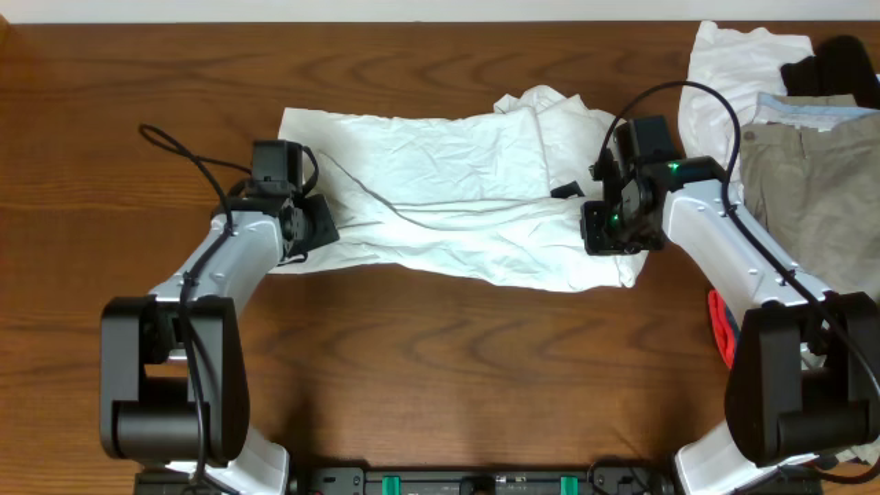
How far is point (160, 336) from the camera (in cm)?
49.3
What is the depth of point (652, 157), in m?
0.688
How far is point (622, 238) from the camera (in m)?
0.773
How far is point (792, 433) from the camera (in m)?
0.457
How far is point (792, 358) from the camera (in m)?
0.446
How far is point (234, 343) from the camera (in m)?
0.481
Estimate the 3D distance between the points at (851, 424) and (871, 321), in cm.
7.8
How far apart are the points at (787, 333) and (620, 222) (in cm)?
32.2
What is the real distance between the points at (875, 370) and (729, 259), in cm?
12.8
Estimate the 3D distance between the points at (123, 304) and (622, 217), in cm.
53.7
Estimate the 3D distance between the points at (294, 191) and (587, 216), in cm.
36.3
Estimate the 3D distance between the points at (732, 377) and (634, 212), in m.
0.216
